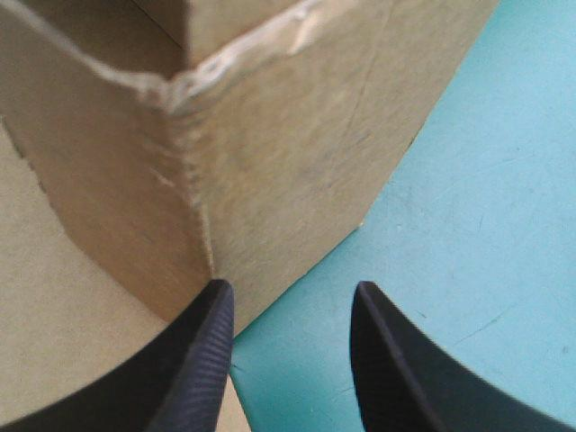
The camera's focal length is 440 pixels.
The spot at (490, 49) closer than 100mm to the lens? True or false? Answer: false
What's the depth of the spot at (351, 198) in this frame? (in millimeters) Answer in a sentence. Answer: The depth at the spot at (351, 198) is 183mm.
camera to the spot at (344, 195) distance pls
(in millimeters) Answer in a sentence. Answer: Relative to the camera, the spot at (344, 195) sits at a depth of 170mm.
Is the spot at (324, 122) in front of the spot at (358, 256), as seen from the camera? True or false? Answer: true
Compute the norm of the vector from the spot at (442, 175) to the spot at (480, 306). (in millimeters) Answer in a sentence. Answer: The estimated distance from the spot at (480, 306) to the spot at (442, 175) is 76mm.
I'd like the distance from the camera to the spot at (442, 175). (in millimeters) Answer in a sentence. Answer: The photo places the spot at (442, 175) at a depth of 263mm.
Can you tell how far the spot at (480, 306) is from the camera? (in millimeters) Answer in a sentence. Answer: Seen from the camera, the spot at (480, 306) lies at a depth of 236mm.
